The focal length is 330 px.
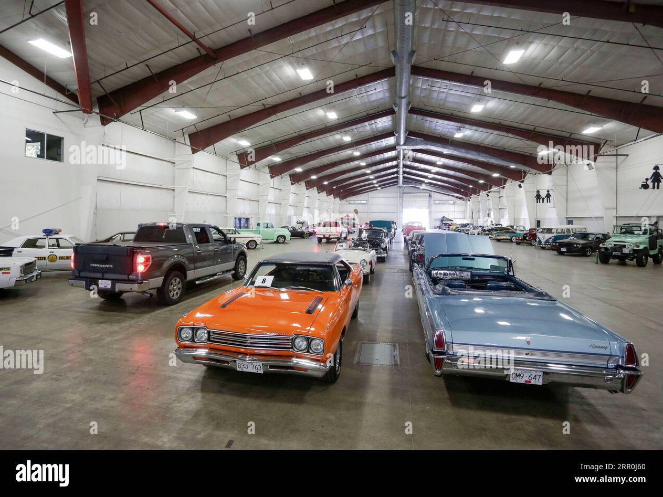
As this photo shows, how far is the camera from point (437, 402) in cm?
341

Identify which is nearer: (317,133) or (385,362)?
(385,362)

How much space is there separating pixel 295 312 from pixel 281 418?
1030 millimetres

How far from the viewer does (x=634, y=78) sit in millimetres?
12407

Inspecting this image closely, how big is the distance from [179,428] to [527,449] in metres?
2.96

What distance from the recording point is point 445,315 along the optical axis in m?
3.53

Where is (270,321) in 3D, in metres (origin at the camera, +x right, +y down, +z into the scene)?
(-0.62, 0.75, 3.36)

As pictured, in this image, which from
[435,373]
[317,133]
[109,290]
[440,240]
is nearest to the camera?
[435,373]

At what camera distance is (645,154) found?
1787 centimetres

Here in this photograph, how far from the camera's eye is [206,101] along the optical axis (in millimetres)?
15625

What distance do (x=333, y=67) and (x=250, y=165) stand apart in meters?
12.3

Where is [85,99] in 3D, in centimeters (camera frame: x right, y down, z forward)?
(-900, -546, 1200)

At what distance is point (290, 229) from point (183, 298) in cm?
2410

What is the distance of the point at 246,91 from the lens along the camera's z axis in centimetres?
1565

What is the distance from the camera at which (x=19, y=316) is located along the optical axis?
6168 mm

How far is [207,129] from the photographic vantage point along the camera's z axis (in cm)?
1918

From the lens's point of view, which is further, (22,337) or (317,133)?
(317,133)

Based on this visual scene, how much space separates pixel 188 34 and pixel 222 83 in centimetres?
403

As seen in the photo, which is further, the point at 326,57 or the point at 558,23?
the point at 326,57

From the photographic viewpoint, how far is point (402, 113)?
19.3 metres

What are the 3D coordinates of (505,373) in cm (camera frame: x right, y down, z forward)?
(157, 113, 297)

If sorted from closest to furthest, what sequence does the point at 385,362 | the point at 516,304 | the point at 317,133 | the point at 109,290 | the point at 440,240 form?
the point at 516,304, the point at 385,362, the point at 109,290, the point at 440,240, the point at 317,133

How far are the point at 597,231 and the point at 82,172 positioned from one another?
97.7ft
